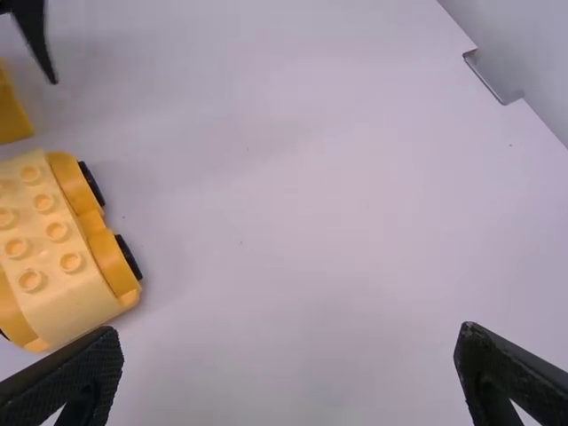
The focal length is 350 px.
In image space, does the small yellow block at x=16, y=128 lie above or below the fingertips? Above.
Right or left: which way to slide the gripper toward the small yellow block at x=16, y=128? Left.
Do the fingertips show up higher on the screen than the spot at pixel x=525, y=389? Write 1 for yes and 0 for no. 1.
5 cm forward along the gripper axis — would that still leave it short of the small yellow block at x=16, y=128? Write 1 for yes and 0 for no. 1
